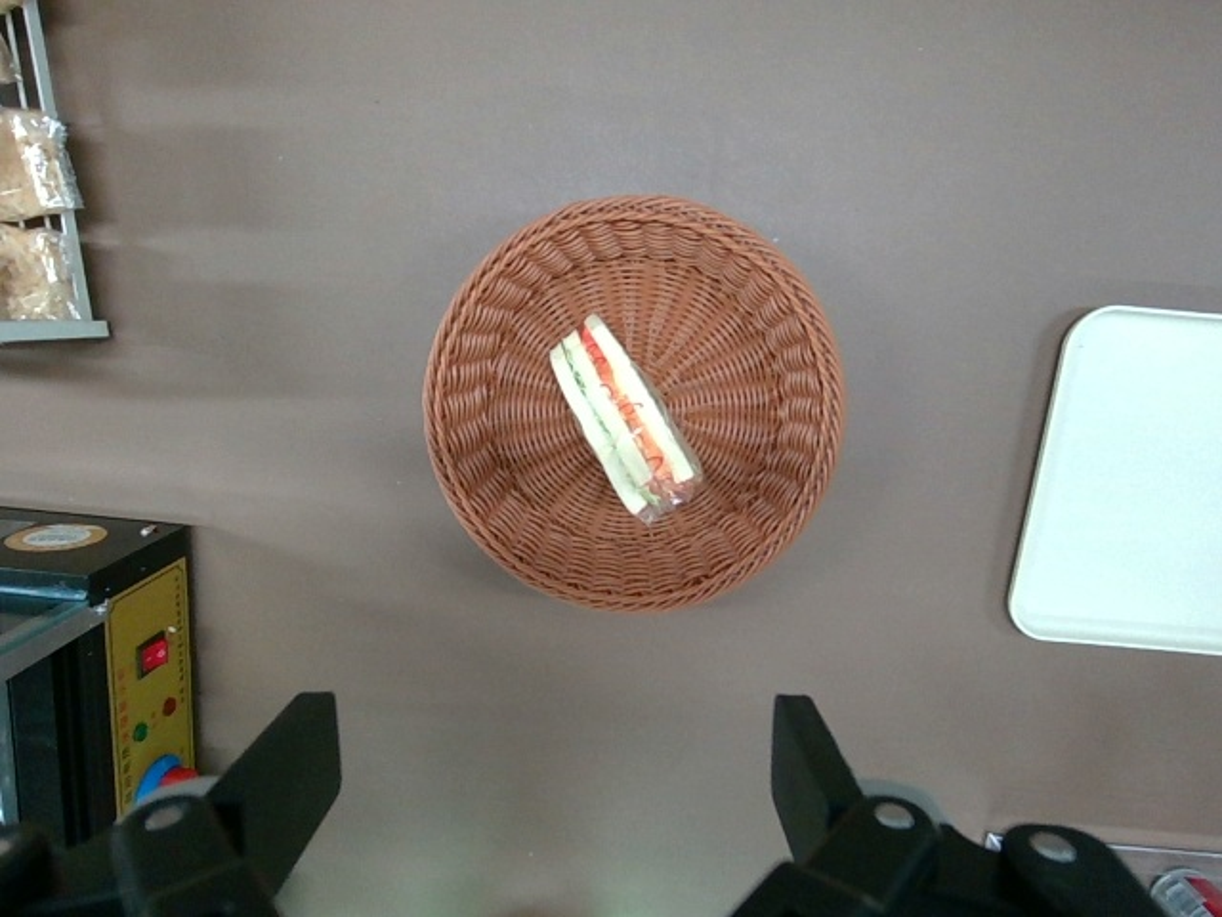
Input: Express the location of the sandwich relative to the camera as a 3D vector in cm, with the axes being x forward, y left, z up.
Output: (47.0, -0.6, 2.9)
